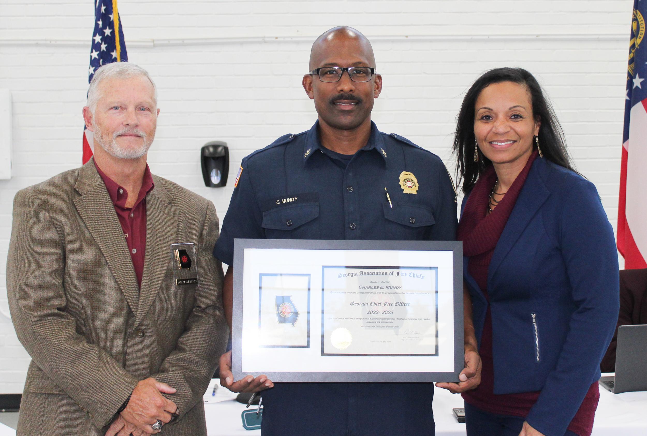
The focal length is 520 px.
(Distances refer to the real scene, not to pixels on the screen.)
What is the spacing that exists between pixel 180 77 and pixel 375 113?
1.54 m

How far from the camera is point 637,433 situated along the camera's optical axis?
6.68ft

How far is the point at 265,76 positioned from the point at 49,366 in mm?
2942

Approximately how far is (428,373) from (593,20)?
366 cm

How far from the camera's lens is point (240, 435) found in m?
1.97

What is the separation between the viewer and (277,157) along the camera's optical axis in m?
1.85

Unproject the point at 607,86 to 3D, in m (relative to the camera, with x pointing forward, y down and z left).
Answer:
(4.09, -1.04, -2.24)

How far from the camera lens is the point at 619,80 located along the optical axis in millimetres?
4094

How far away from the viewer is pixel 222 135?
4.09 meters

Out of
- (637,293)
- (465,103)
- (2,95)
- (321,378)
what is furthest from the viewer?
(2,95)

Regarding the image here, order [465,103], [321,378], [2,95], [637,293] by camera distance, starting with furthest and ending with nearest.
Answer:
1. [2,95]
2. [637,293]
3. [465,103]
4. [321,378]

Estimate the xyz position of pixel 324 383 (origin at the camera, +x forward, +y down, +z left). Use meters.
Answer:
(1.70, 0.54, 0.00)

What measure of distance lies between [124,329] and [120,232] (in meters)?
0.32

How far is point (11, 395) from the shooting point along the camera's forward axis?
4.04 meters

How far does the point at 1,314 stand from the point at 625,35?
209 inches

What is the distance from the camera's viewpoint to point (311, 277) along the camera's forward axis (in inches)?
64.0

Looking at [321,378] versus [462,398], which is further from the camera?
[462,398]

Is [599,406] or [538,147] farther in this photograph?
[599,406]

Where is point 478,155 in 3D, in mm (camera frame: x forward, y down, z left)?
(1987, -239, -593)

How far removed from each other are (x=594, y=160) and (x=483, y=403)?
122 inches

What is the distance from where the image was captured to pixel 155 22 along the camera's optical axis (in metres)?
4.01

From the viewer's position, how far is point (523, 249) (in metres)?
1.64

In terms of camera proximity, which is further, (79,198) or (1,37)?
(1,37)
